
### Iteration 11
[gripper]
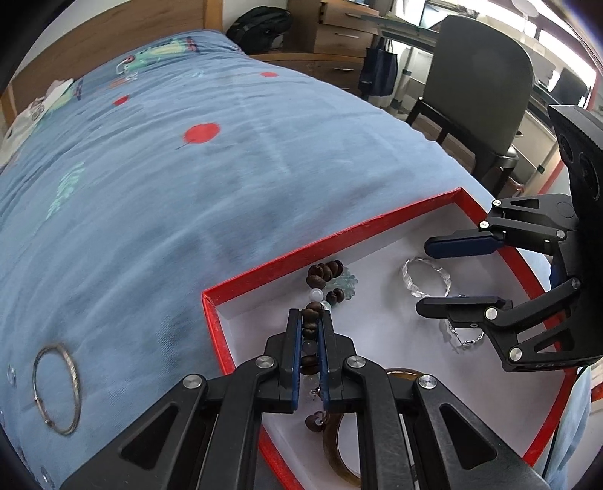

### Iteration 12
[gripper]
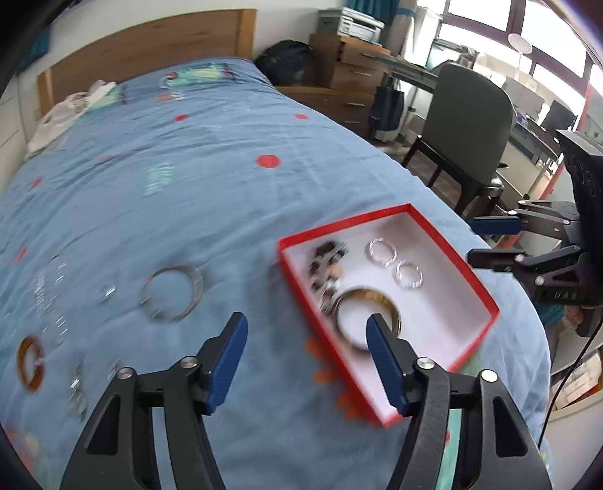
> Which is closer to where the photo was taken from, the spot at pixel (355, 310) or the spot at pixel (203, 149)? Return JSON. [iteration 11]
{"result": "spot at pixel (355, 310)"}
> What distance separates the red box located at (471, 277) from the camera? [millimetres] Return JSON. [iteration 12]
{"result_mm": 243}
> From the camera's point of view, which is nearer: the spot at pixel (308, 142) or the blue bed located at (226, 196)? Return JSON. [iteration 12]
{"result": "blue bed located at (226, 196)"}
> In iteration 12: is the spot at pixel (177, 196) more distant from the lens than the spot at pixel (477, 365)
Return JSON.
{"result": true}
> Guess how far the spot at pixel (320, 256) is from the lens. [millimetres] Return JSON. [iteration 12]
{"result_mm": 274}
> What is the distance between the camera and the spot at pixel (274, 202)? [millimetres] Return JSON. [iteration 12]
{"result_mm": 323}
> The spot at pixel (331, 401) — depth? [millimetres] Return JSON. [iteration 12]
{"result_mm": 175}
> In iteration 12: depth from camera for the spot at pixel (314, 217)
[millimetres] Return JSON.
{"result_mm": 314}
